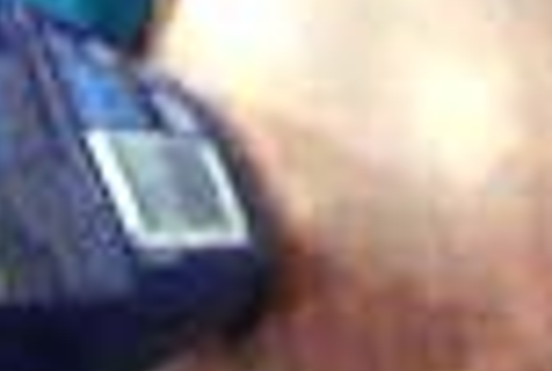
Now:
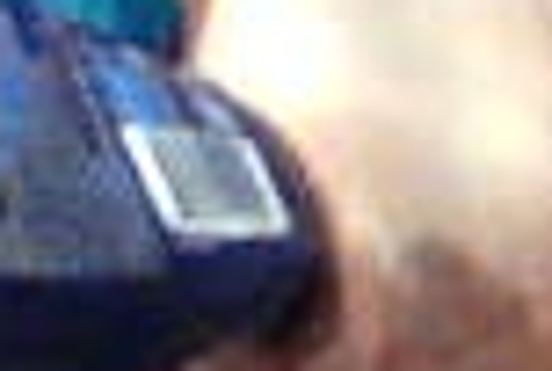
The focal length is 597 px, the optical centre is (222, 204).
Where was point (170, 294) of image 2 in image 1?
[130, 314]
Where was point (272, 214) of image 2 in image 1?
[232, 223]
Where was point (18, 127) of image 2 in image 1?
out of view
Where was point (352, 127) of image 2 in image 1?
[319, 137]
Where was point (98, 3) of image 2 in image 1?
out of view
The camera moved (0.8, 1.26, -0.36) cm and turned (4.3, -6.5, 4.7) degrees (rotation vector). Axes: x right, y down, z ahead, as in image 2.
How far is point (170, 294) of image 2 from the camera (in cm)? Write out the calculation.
Same point in image 1: (130, 314)
Lens distortion: small
Corrected for the turn = (130, 314) rotated by (-4.3, 6.5, -4.7) degrees = (209, 364)
Shift in y = 364 − 294 = 70 px
Pixels from centre = 364 − 204 = 160 px
Depth = (focal length × move down − pixels from centre × move ahead) ÷ shift = (597 × 1.26 − 160 × (-0.36)) ÷ 70 = (752.22 − (-57.6)) ÷ 70 = 809.82 ÷ 70 = 11.6 cm
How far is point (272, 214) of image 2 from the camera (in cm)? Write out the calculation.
Same point in image 1: (232, 223)
Lens distortion: small
Corrected for the turn = (232, 223) rotated by (-4.3, 6.5, -4.7) degrees = (304, 265)
Shift in y = 265 − 214 = 51 px
Pixels from centre = 265 − 204 = 61 px
Depth = (focal length × move down − pixels from centre × move ahead) ÷ shift = (597 × 1.26 − 61 × (-0.36)) ÷ 51 = (752.22 − (-21.96)) ÷ 51 = 774.18 ÷ 51 = 15.2 cm
